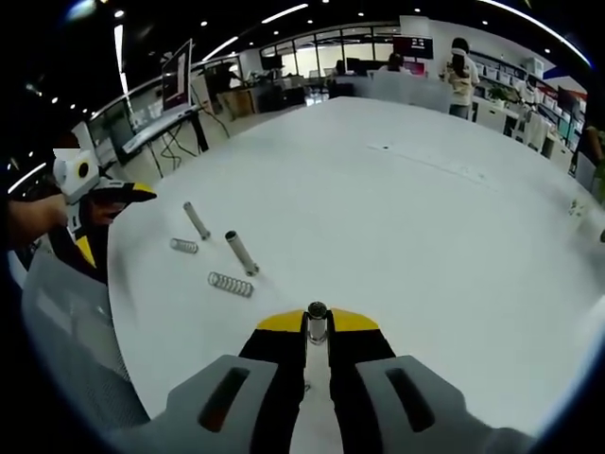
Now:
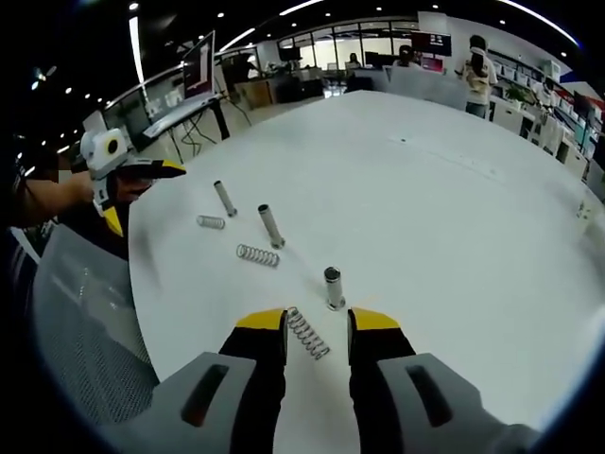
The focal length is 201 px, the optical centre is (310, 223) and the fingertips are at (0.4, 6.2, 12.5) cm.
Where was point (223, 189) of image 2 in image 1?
[193, 211]
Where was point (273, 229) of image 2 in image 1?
[244, 256]
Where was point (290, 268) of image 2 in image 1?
[266, 297]
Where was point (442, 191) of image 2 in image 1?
[429, 201]
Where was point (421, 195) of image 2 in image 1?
[406, 207]
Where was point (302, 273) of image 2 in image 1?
[279, 303]
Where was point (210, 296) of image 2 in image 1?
[185, 327]
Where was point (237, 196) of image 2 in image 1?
[209, 217]
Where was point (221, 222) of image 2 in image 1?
[194, 246]
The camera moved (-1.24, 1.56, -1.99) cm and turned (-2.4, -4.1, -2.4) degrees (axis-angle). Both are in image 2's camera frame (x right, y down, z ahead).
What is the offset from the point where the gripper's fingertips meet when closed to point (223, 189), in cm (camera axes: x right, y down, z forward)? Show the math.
Match in image 1: (193, 211)
Lens distortion: too large to triangulate
Depth ≈ 25.6 cm
Right of the camera ≈ -12.0 cm
Down from the camera ≈ -4.7 cm
Offset = (right, down, depth) − fingertips = (-12.0, -4.7, 25.6) − (0.4, 6.2, 12.5) = (-12.4, -10.9, 13.1) cm
Would the fingertips close on that exact spot? no
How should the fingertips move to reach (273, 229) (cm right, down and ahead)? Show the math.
Match in image 1: (244, 256)
Lens distortion: too large to triangulate
Depth ≈ 21.1 cm
Right of the camera = (x − centre x) × depth / focal length = (273 − 310) × 21.1 / 201 = -3.9 cm
Down from the camera = (y − centre y) × depth / focal length = (229 − 223) × 21.1 / 201 = 0.6 cm
Offset = (right, down, depth) − fingertips = (-3.9, 0.6, 21.1) − (0.4, 6.2, 12.5) = (-4.3, -5.6, 8.6) cm
Would the fingertips close on that exact spot? no
